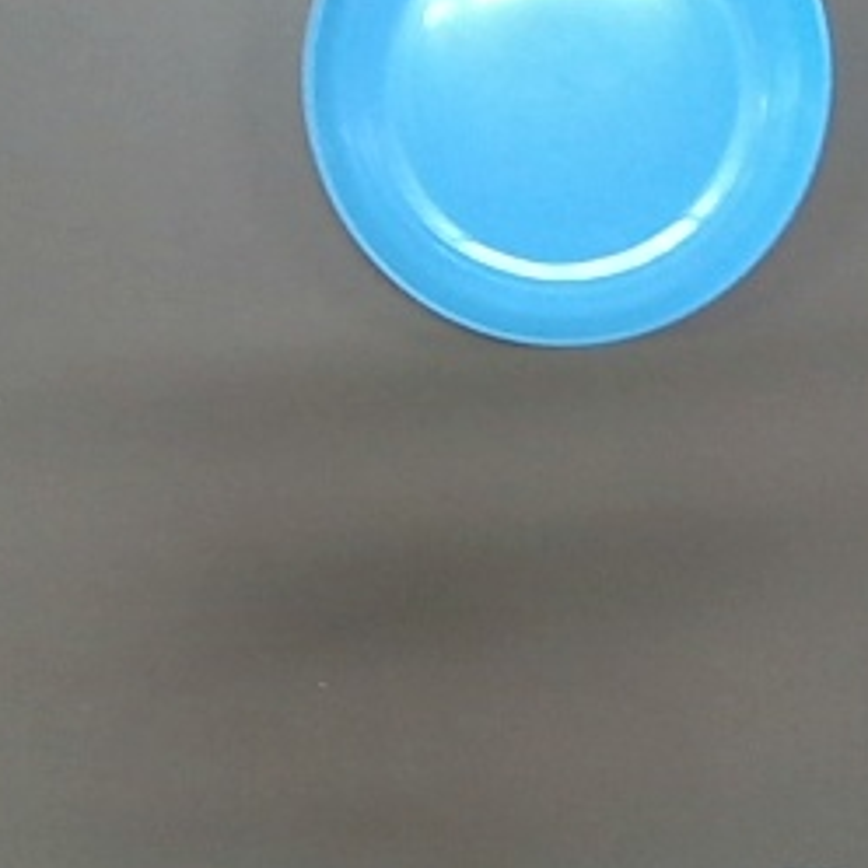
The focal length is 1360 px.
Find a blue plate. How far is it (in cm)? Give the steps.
Position in the image: (572, 40)
Edge pixels: (306, 78), (831, 78)
Apparent size = 831 - 306 = 525 px
Real size: about 19.6 cm
Distance = focal length * real size / apparent size = 1360 * 19.6 / 525 = 50.8 cm
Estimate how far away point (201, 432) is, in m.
0.56
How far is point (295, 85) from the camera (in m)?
0.53
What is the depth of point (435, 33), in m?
0.52
